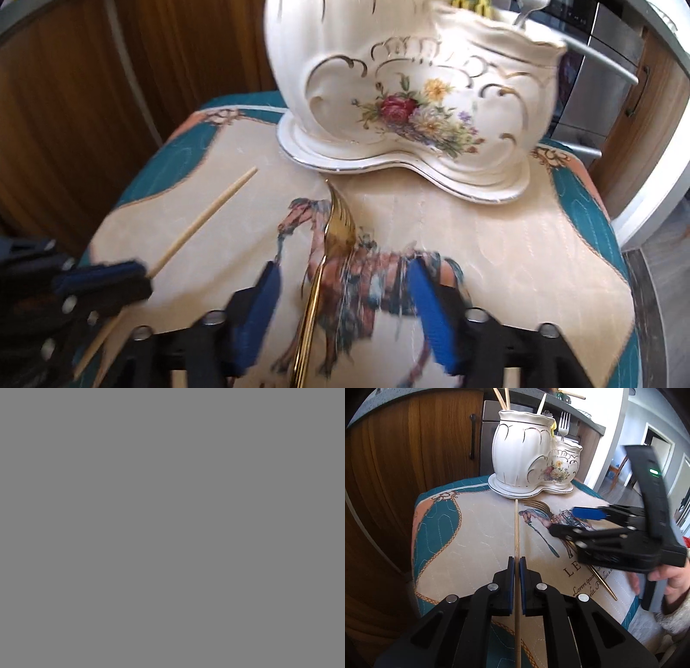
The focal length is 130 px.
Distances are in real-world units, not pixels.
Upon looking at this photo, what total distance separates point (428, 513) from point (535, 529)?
172 millimetres

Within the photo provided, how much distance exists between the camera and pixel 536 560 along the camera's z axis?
0.158m

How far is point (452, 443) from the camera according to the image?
29.5 cm

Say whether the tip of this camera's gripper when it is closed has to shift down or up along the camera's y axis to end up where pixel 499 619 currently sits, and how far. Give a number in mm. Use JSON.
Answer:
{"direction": "down", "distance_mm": 51}

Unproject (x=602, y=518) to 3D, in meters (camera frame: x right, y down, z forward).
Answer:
(0.131, -0.017, 0.169)

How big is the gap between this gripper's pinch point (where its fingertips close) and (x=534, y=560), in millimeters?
36

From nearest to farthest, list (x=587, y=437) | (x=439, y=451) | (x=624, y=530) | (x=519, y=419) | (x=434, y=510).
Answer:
(x=624, y=530) < (x=519, y=419) < (x=434, y=510) < (x=439, y=451) < (x=587, y=437)

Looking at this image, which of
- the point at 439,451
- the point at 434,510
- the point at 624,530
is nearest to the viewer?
the point at 624,530

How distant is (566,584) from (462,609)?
12.1 centimetres

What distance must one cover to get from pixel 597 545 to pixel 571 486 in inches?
8.19

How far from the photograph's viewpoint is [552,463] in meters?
0.195

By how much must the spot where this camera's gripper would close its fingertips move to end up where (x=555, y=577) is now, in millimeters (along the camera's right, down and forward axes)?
(48, 22, 15)

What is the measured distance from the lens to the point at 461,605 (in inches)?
2.54

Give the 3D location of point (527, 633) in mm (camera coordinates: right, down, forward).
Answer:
(12, 100, 98)

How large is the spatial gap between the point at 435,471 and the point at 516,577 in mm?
387

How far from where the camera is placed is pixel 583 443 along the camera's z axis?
0.681 meters

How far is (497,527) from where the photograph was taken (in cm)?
18.6

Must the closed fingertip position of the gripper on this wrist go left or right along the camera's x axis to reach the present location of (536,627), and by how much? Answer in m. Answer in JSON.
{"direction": "right", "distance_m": 0.020}

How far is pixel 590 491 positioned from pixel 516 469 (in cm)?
25.2

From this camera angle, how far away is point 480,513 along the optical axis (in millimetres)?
199

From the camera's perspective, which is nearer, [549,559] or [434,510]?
[549,559]

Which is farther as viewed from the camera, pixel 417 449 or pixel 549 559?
pixel 417 449

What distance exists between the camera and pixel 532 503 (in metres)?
0.235

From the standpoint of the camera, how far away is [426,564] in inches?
4.99

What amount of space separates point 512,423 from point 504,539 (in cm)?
16.0

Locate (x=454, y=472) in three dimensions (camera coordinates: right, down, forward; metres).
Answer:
(-0.198, -0.183, 0.366)
